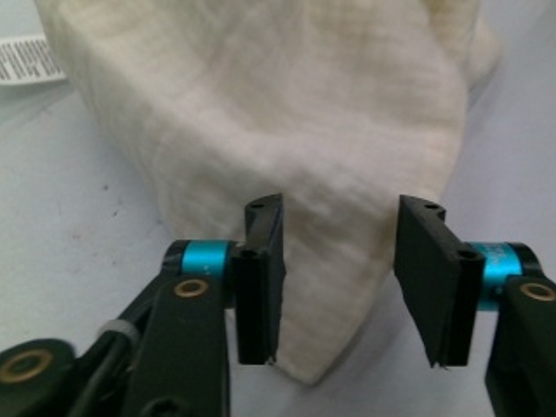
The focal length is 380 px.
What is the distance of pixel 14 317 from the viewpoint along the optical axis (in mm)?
121

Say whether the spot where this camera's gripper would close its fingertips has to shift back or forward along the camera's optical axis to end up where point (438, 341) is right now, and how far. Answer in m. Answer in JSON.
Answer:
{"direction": "back", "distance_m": 0.041}

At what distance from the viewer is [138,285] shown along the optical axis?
4.88 inches

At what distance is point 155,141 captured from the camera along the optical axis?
0.10 metres

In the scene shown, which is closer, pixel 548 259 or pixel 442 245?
pixel 442 245

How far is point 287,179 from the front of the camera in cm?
9.8

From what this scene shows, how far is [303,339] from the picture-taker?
94 mm

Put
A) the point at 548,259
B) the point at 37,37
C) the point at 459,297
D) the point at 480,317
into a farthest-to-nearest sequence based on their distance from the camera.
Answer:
1. the point at 37,37
2. the point at 548,259
3. the point at 480,317
4. the point at 459,297

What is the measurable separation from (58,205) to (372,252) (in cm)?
11.1

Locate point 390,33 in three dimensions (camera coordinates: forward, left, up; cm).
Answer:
(11.8, -3.6, 5.6)

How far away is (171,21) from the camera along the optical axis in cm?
10.7

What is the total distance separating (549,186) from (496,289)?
9.2cm

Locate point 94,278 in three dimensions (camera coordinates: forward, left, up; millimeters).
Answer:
(125, 59, -23)

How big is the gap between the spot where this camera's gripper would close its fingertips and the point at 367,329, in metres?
0.03

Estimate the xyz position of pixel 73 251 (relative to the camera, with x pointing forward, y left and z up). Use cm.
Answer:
(13.0, 6.8, -1.4)

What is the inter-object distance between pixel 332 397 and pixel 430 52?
0.365 ft

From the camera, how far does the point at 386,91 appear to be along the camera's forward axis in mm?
121

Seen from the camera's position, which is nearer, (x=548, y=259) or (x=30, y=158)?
(x=548, y=259)

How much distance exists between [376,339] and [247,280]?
0.06m

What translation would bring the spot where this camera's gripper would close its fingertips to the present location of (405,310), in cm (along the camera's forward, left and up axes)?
(0.6, -2.3, -2.5)

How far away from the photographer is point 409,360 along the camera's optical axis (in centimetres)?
11.1

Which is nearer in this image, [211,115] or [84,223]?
[211,115]

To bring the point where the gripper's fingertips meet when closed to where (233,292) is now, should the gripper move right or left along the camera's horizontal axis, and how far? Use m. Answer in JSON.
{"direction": "left", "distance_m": 0.026}

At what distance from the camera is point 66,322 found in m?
0.12

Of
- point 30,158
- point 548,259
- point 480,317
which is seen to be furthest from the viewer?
point 30,158

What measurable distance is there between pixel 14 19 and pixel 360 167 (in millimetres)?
183

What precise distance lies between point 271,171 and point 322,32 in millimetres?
57
